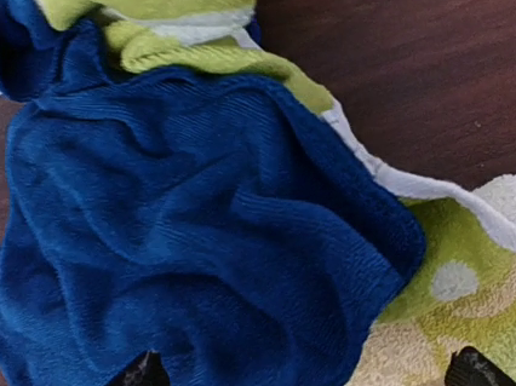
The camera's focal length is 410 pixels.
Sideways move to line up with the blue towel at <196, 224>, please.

That's 3.4 cm left.

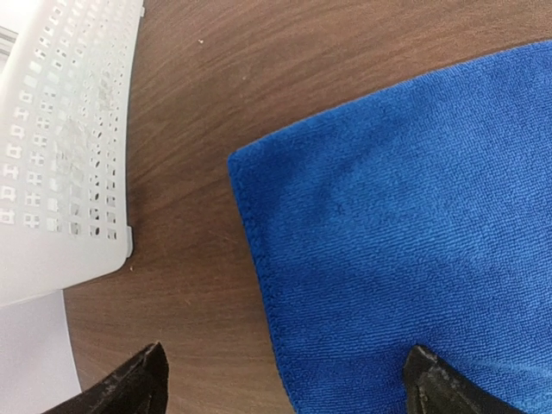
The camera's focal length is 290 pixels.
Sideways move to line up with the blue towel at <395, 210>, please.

That's 4.0 cm right.

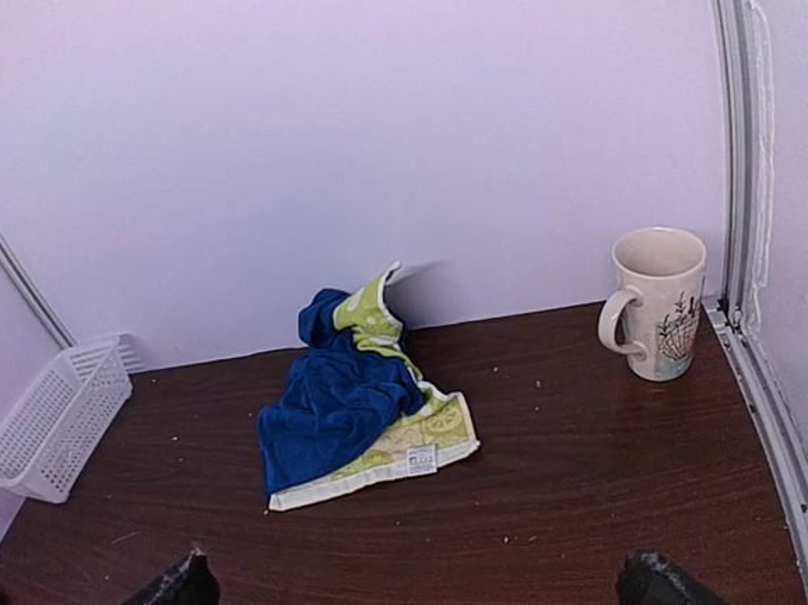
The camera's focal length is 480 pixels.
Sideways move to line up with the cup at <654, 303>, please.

That's 21.4 cm right.

